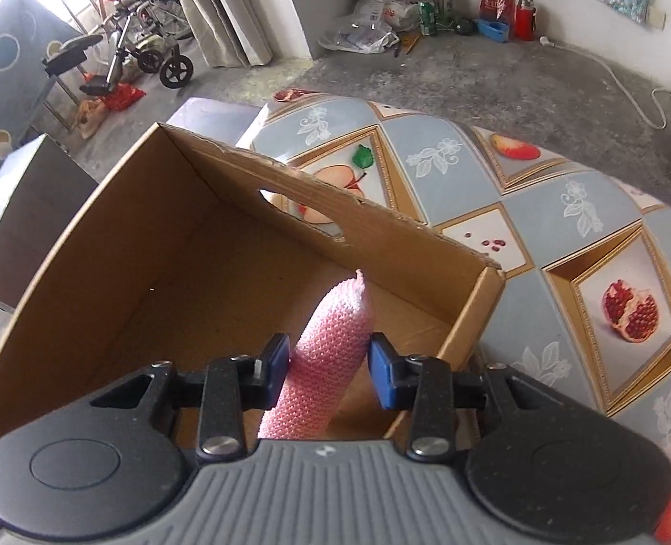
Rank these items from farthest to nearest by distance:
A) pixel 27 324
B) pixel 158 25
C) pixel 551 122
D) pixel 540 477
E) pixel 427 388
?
pixel 158 25, pixel 551 122, pixel 27 324, pixel 427 388, pixel 540 477

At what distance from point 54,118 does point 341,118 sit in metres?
2.189

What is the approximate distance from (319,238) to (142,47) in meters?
1.970

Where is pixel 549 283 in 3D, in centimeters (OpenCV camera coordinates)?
(17.7, 1.1, 25.9)

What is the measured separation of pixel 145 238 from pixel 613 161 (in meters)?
1.145

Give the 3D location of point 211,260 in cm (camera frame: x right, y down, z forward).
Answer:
(-11.7, -1.1, 32.7)

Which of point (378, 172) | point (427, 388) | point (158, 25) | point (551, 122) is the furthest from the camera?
point (158, 25)

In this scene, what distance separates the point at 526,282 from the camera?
26.4cm

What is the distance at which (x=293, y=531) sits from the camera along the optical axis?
0.040 metres

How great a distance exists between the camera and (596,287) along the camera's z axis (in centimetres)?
24.5

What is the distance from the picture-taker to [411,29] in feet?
3.888

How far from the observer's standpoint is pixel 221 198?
0.346m

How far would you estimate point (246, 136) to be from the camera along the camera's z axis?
0.425 m

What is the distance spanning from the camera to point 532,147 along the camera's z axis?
32.0cm

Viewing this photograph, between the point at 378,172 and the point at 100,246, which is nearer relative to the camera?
the point at 100,246

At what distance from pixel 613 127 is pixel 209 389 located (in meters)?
1.289

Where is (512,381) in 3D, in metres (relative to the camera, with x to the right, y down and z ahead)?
(0.045, 0.028, 0.080)

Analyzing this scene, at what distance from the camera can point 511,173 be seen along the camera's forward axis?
0.308m

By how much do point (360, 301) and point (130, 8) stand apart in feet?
6.280

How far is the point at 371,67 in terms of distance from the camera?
1.159 metres

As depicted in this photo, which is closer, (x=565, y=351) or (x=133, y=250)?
(x=565, y=351)

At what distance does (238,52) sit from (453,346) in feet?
5.180

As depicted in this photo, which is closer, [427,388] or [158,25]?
[427,388]
